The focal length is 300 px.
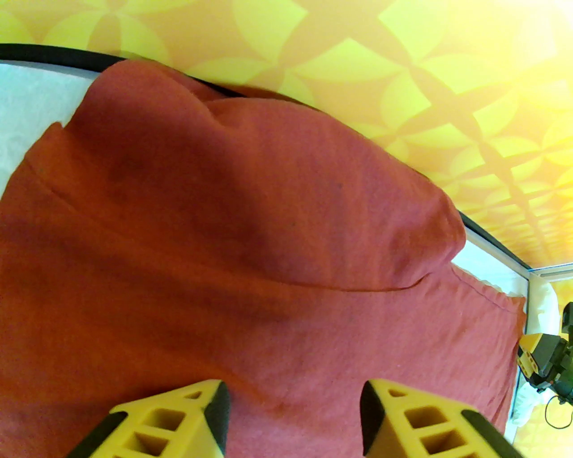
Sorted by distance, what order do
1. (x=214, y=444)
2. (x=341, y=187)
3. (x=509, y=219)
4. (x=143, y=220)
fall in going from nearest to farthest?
(x=214, y=444) < (x=143, y=220) < (x=341, y=187) < (x=509, y=219)

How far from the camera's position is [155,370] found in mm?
82

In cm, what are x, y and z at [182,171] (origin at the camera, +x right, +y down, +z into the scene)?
(-3.4, -2.2, 9.6)

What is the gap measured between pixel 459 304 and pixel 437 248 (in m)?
0.09

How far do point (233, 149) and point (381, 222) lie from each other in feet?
0.28

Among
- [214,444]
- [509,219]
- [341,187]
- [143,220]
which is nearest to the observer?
[214,444]

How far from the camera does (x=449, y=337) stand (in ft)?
0.68

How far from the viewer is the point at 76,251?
0.08m

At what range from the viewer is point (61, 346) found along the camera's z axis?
0.07 m

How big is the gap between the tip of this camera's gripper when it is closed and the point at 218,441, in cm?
2.9

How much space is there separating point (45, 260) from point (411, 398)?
0.385 feet

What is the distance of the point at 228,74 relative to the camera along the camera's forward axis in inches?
4.39

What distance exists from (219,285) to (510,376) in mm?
479

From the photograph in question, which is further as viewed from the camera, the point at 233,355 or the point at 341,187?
the point at 341,187

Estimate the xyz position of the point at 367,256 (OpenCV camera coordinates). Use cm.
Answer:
(4.1, 1.0, 14.3)

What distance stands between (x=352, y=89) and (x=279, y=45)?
0.132ft

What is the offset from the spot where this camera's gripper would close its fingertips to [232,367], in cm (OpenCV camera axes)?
(-1.4, 0.1, 0.8)

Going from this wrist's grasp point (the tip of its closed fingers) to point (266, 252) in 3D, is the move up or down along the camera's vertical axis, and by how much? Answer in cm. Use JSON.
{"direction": "up", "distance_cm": 4.0}

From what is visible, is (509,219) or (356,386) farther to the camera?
(509,219)

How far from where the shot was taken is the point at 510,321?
316mm

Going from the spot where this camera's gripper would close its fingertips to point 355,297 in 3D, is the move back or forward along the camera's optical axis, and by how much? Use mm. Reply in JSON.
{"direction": "forward", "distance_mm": 46}

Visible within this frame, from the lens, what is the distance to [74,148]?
78mm

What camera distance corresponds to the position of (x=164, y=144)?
9.1 centimetres

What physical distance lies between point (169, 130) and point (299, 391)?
0.11 m

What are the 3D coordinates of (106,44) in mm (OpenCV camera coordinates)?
(-71, -77, 82)

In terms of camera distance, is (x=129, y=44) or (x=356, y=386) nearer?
(x=129, y=44)

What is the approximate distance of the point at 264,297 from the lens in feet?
0.36
